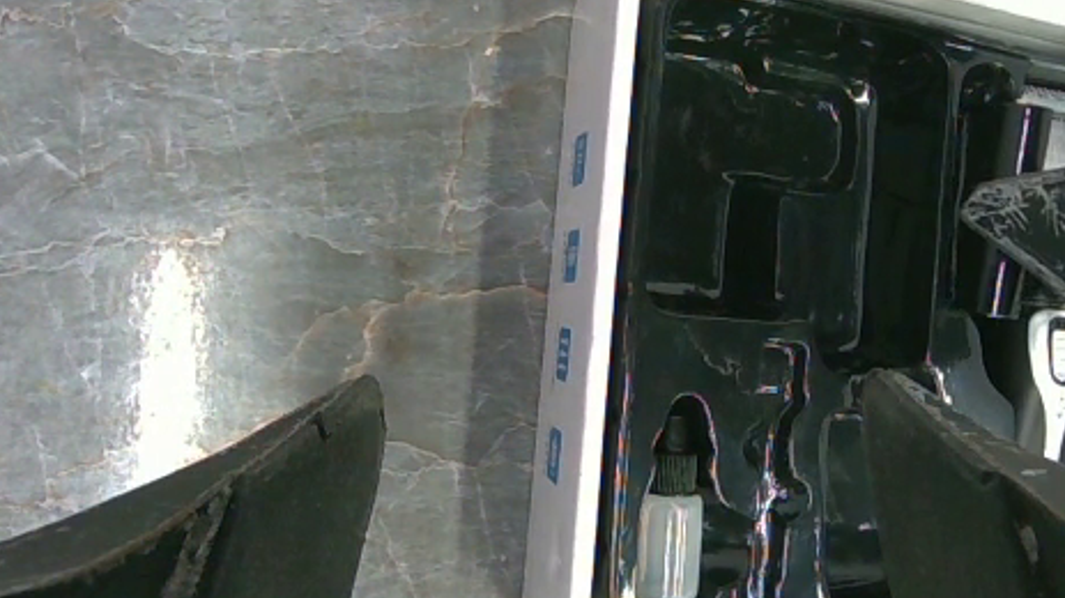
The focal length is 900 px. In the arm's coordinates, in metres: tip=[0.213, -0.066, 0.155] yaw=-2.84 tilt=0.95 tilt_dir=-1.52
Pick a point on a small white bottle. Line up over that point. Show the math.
Small white bottle: at (672, 511)
Where the gripper would land: (478, 359)
Offset right in the image ≈ 0.046 m
Offset up in the image ≈ -0.043 m
Image right, in the arm's axes = (cos(yaw), sin(yaw)) = (cos(-2.84), sin(-2.84)) = (-0.955, -0.297)
Image up, in the arm's axes = (-sin(yaw), cos(yaw)) = (0.297, -0.955)
Move = offset right × image right + offset up × image up = 0.046 × (-0.955, -0.297) + (-0.043) × (0.297, -0.955) = (-0.057, 0.027) m
Target = tip + move = (0.213, -0.066) + (-0.057, 0.027) = (0.156, -0.039) m
Length of the move = √((-0.057)² + 0.027²) = 0.063 m
Lined up to begin with (within 0.02 m)? 0.063 ≥ 0.02, so no
